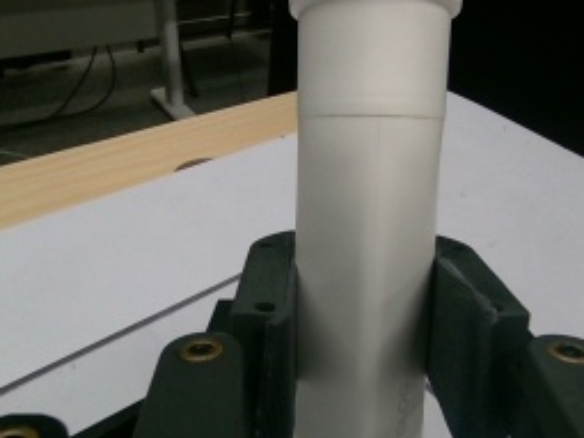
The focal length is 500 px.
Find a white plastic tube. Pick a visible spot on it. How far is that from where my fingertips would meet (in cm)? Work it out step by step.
Where the fingertips would meet: pixel (365, 306), depth ≈ 11.4 cm
White plastic tube: pixel (374, 40), depth ≈ 8.4 cm
Ahead = object depth − fingertip depth = 8.4 − 11.4 = -3.0 cm
Right of the fingertips ≈ -0.1 cm
Down from the fingertips ≈ -4.7 cm
Straight-line distance = √(ahead² + right² + down²) = √((-3.0)² + (-0.1)² + (-4.7)²) = 5.6 cm
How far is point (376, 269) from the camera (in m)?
0.090
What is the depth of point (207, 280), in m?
0.253
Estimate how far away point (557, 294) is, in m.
0.276
